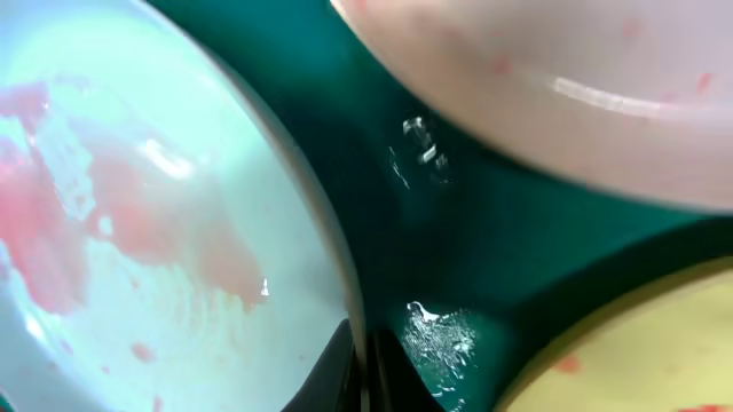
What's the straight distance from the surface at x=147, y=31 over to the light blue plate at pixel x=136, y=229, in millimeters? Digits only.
59
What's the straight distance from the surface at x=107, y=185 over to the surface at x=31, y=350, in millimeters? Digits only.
91
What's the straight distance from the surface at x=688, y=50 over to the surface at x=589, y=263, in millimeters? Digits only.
51
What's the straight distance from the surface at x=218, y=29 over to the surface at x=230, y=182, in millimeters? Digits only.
44
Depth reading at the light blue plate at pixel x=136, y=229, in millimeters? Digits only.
117
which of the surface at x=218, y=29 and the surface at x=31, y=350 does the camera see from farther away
surface at x=31, y=350
